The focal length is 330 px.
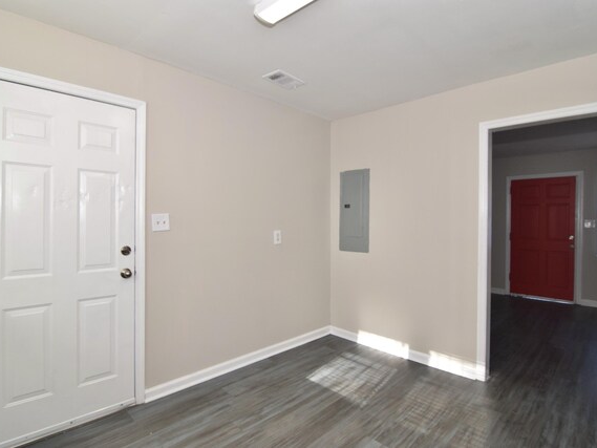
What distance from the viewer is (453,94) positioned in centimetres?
301

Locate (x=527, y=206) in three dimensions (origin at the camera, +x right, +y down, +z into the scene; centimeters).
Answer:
(425, -33, 600)

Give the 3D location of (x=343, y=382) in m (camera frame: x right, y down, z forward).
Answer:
(0.39, 1.37, 2.83)

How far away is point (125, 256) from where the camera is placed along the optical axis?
2418mm

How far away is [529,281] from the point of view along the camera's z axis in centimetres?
596

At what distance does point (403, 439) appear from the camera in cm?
210

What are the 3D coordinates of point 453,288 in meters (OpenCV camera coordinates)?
(1.45, 0.60, 3.03)

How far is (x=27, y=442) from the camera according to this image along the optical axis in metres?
2.05

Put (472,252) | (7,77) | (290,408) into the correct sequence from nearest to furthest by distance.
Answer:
1. (7,77)
2. (290,408)
3. (472,252)

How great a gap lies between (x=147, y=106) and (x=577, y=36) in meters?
3.00

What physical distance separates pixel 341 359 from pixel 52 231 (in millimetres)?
2666

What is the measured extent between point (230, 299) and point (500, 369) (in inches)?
103

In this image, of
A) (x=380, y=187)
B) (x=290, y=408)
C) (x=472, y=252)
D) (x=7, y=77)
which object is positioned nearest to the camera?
(x=7, y=77)

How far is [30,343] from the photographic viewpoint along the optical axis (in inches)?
81.3

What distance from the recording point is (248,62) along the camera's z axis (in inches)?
99.9

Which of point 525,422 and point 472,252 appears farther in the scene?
point 472,252

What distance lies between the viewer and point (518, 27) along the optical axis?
2.02 metres

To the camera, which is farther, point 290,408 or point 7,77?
point 290,408

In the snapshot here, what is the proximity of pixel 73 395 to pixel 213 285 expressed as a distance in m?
1.18

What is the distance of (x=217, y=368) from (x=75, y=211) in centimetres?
173

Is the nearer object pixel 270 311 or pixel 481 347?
pixel 481 347

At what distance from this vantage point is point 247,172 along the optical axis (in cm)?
315

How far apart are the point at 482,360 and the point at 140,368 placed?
2.82 m
